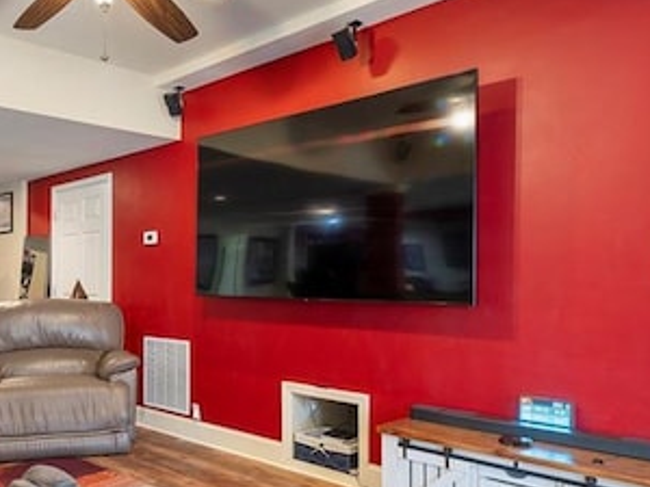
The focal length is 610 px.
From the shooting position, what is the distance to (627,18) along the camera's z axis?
3.02 metres

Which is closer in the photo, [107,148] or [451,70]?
[451,70]

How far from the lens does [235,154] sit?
4069 mm

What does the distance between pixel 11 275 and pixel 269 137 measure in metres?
3.98

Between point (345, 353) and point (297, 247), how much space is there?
0.69 m

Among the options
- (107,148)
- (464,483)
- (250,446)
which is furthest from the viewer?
(107,148)

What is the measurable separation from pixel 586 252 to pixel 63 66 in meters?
3.24

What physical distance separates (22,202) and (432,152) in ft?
15.6

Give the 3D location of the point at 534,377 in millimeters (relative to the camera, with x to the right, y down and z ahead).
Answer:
(930, 636, 3111)

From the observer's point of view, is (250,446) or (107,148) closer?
(250,446)

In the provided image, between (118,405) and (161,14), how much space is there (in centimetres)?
247

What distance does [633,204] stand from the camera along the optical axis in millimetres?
2952

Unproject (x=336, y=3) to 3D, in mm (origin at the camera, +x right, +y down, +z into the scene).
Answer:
(29, -1320, 3541)

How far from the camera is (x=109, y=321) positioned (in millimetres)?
4454

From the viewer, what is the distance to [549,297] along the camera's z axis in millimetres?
3110

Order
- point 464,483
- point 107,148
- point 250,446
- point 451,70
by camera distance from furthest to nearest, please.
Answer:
point 107,148 > point 250,446 > point 451,70 > point 464,483

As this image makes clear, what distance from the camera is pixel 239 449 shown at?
4.11 m

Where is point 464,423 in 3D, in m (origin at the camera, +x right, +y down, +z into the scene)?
(0.64, 0.88, 3.14)

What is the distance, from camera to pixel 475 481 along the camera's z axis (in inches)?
112

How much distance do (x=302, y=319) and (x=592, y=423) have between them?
1626 millimetres

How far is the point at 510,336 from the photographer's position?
126 inches

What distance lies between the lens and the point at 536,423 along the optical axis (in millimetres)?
3030
